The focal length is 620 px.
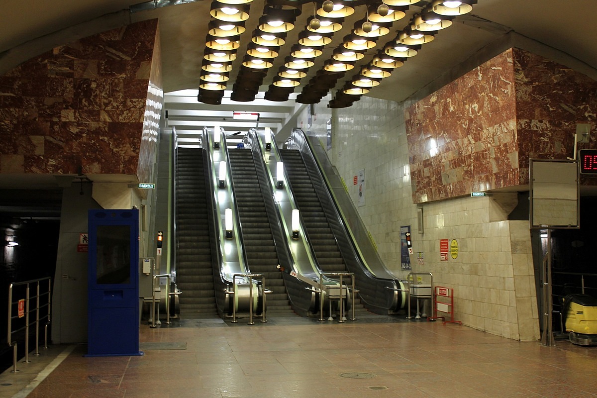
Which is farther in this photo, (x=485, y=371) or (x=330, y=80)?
(x=330, y=80)

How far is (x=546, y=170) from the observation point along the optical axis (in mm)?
8711

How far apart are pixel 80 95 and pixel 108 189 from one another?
1.46m

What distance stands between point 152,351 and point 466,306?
18.3ft

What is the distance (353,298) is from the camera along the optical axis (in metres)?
11.4

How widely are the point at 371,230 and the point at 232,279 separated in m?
4.73

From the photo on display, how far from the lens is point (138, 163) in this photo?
8.58 meters

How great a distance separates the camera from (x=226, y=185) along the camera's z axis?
1725 cm

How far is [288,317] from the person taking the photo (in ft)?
39.3

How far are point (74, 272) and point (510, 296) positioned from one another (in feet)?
21.4

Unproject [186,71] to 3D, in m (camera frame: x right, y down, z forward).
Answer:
(-2.16, -2.47, 12.08)

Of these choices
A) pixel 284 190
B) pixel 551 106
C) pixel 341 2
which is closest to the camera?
pixel 341 2

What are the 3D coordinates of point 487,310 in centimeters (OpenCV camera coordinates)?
(310, 182, 1025)

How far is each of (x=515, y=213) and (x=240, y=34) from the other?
5.28 meters

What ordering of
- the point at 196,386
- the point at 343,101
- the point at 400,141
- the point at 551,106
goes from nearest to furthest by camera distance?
the point at 196,386 < the point at 551,106 < the point at 343,101 < the point at 400,141

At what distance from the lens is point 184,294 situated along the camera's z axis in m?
13.2

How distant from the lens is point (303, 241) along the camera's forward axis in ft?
47.7

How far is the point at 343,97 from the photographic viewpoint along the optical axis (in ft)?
37.4

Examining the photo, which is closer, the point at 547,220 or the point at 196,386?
the point at 196,386

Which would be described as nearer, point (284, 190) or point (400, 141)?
point (400, 141)

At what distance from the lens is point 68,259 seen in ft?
29.7

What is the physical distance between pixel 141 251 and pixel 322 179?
26.4ft

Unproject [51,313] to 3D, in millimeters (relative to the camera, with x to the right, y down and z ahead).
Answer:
(-3550, 1641, 8977)
